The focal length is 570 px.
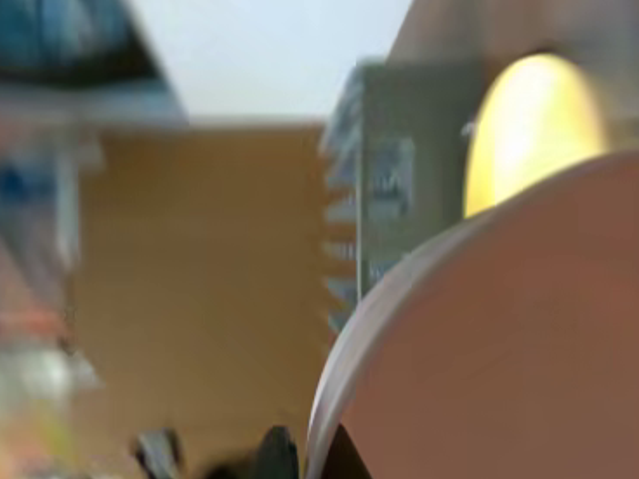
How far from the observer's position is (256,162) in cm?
110.3

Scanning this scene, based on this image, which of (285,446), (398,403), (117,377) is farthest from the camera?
(117,377)

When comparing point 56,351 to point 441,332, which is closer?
point 441,332

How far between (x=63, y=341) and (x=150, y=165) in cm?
38.9

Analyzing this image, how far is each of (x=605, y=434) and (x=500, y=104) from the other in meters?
0.28

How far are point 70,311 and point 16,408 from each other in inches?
8.98

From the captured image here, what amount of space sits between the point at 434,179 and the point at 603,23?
195mm

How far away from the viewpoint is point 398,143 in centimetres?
46.6

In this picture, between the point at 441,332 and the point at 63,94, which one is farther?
the point at 63,94

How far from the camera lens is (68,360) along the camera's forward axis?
42.85 inches

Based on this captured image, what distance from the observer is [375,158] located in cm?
46.6

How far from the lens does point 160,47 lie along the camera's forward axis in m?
0.82

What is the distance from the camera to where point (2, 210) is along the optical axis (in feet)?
3.59

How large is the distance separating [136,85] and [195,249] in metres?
0.34

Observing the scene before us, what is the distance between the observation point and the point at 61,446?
1086 mm

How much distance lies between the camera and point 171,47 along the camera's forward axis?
82.3 centimetres

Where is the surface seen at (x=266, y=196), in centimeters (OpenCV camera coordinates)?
(-10.4, -8.2, 109.9)

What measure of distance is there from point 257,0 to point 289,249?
50.1cm

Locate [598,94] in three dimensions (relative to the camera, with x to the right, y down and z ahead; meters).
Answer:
(0.139, -0.072, 0.290)

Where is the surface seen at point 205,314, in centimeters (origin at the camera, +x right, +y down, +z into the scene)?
(-22.3, 14.8, 108.8)

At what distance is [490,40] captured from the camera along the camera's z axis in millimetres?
442

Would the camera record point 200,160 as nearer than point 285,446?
No

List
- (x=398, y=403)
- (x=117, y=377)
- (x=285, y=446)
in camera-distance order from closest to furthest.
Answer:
(x=285, y=446), (x=398, y=403), (x=117, y=377)
